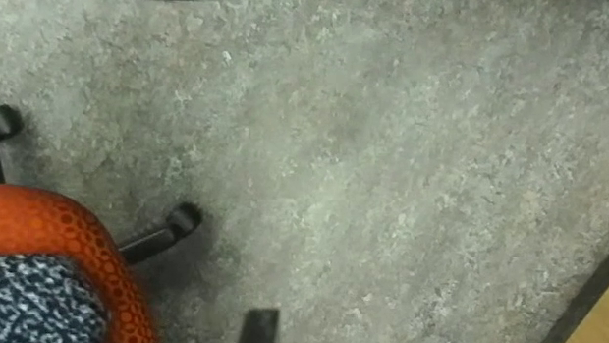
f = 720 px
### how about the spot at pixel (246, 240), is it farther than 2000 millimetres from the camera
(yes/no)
no

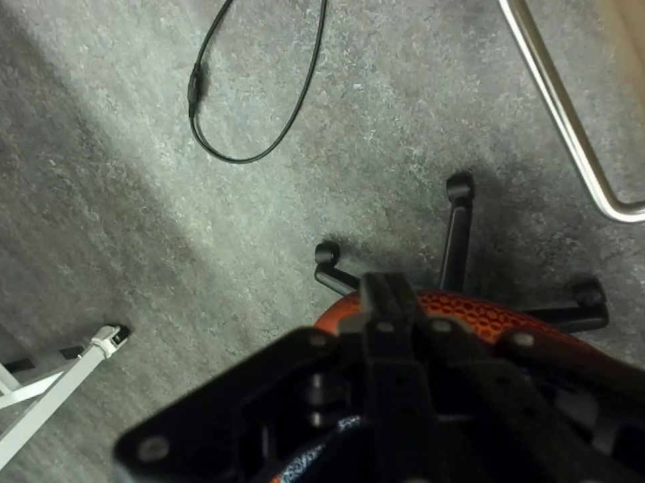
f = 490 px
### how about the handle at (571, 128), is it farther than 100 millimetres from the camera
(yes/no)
yes

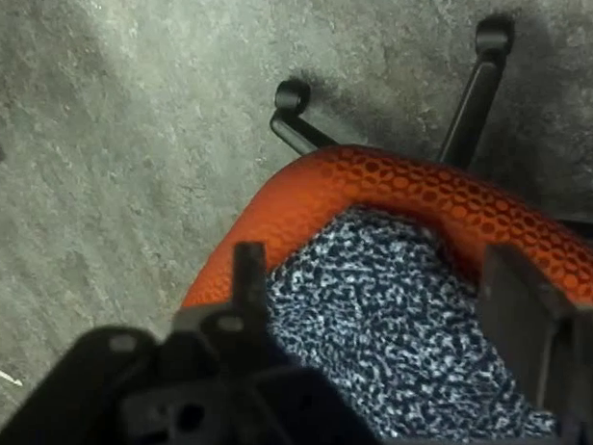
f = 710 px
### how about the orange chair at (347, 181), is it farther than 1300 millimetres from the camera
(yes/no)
no

